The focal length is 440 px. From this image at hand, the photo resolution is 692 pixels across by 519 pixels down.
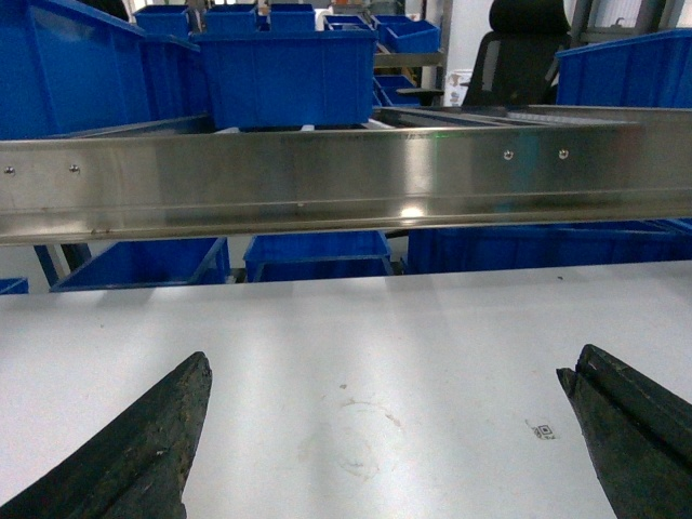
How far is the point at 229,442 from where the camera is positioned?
1.079 ft

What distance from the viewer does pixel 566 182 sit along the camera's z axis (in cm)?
45.8

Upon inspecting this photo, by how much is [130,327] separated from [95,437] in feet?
1.407

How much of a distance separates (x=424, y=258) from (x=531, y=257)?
0.212 meters

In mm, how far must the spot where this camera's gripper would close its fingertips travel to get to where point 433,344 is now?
336

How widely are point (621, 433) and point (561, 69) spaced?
140.1cm

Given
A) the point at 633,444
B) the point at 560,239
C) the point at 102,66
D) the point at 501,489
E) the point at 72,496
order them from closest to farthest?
1. the point at 72,496
2. the point at 633,444
3. the point at 501,489
4. the point at 102,66
5. the point at 560,239

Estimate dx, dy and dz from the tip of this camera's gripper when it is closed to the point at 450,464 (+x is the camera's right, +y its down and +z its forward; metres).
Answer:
(0.058, 0.115, 0.212)

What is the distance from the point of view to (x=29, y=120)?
517mm

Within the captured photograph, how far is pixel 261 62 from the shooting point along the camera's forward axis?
0.829 meters

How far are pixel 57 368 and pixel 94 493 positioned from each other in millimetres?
423

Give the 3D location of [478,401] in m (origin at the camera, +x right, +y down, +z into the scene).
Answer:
(0.101, 0.108, 0.364)

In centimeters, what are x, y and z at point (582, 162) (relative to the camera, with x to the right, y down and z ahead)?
(23.2, -11.3, 45.1)

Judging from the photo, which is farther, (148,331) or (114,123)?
(114,123)

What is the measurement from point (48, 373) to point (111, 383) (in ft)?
0.219

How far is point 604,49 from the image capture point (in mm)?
1007

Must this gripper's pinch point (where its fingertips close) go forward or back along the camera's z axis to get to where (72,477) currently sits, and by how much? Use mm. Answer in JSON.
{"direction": "back", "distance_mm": 36}

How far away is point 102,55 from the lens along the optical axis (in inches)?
24.86

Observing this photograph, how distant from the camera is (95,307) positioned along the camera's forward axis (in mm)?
485

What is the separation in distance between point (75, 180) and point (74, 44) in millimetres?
272

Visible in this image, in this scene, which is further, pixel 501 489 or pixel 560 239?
pixel 560 239

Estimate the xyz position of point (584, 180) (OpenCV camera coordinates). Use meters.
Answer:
(0.239, -0.097, 0.459)

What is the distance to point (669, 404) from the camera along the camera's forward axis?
76 millimetres

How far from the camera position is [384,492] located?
0.966 feet

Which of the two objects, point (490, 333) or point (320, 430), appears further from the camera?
point (490, 333)

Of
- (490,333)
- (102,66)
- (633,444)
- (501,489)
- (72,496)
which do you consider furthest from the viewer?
(102,66)

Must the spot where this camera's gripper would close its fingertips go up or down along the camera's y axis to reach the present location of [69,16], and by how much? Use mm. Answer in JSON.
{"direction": "up", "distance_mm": 342}
